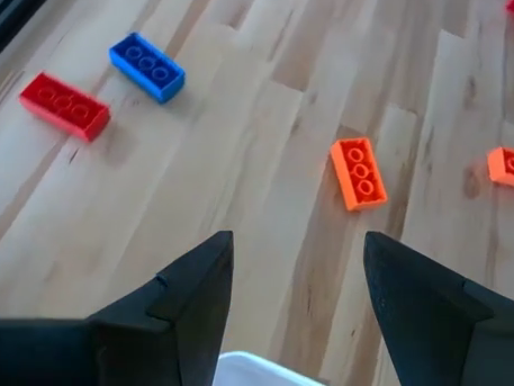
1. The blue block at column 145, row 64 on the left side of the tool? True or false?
True
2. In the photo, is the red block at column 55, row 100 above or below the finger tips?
The red block at column 55, row 100 appears above the finger tips in the photo.
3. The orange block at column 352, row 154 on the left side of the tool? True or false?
False
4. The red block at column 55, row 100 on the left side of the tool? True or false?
True
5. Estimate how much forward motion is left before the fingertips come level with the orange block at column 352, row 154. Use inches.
9.4 in forward.
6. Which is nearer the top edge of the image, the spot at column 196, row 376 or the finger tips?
The finger tips are closer to the top edge than the spot at column 196, row 376.
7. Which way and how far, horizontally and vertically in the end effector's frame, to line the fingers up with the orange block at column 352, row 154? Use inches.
Move the gripper 2.6 in right and 1.3 in down.
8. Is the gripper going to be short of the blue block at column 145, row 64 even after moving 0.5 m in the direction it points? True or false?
False
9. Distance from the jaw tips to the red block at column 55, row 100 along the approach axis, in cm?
21.3 cm in the pointing direction.
